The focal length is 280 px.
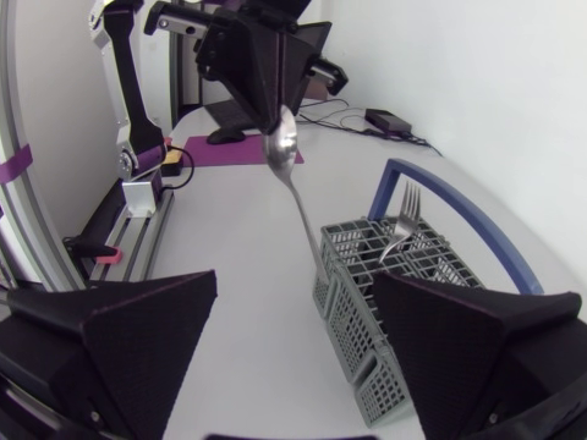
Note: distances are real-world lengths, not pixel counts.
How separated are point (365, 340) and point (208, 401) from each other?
0.181 meters

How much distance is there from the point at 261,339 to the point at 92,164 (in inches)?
80.57

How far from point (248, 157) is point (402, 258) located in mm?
584

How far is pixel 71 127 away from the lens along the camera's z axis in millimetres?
1342

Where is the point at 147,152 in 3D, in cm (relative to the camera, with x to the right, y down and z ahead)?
(-24.6, -11.1, 41.1)

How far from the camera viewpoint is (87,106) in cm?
146.8

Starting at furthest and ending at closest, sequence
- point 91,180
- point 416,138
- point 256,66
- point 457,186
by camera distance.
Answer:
point 91,180 → point 416,138 → point 457,186 → point 256,66

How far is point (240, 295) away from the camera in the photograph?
1.239 feet

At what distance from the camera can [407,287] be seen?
8.0 cm

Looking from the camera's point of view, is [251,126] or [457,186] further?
[251,126]

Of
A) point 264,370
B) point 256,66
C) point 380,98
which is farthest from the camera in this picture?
point 380,98

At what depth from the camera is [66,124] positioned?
1287mm

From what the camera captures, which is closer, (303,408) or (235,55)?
(235,55)

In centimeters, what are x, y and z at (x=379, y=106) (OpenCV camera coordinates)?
(47.6, -62.1, 139.3)

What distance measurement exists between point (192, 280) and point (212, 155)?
0.729 metres

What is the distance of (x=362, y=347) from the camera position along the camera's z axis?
0.780 ft

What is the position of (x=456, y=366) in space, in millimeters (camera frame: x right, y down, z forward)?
(38, 35, 51)

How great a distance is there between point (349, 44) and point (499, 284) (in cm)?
187.5

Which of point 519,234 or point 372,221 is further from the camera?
point 519,234

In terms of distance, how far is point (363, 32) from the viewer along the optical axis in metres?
1.439

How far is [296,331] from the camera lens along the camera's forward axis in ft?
1.101

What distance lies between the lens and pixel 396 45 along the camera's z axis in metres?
1.125

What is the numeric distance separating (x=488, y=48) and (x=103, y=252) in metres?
1.117
